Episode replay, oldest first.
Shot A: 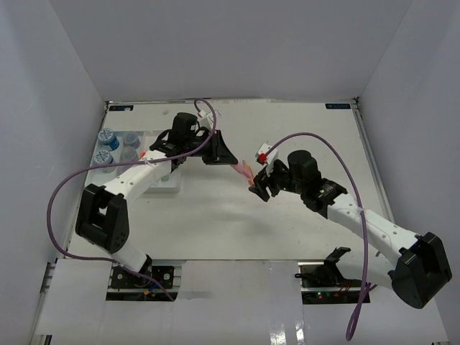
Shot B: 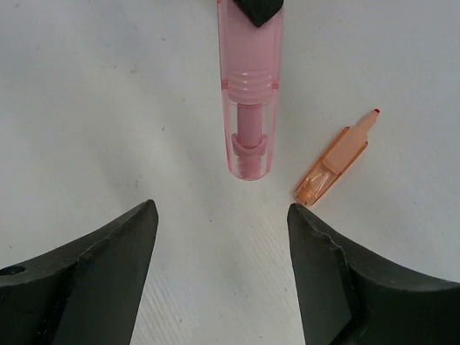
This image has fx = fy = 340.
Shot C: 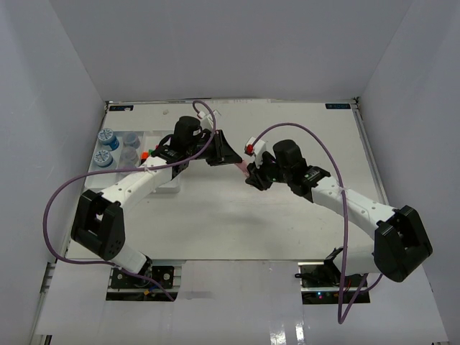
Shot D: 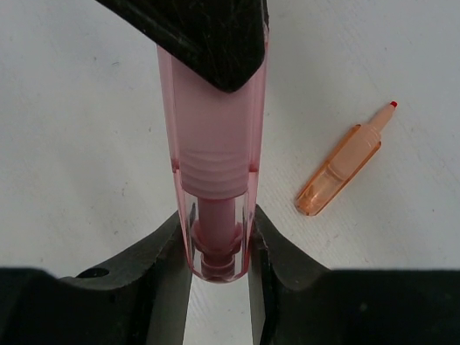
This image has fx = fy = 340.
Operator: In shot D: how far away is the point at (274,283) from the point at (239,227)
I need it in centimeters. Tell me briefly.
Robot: Approximately 4.6 centimetres.
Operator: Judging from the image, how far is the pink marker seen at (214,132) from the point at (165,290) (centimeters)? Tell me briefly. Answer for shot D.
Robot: I get 4.1 centimetres.
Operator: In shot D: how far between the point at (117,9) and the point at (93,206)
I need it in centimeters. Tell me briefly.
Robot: Looks like 24.8 centimetres.
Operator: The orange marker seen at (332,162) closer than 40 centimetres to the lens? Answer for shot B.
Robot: Yes.
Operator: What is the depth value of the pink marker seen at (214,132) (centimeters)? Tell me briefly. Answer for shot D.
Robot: Close to 9.0 centimetres.
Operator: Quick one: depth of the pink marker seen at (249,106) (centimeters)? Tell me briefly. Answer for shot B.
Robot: I'd estimate 14.4 centimetres.
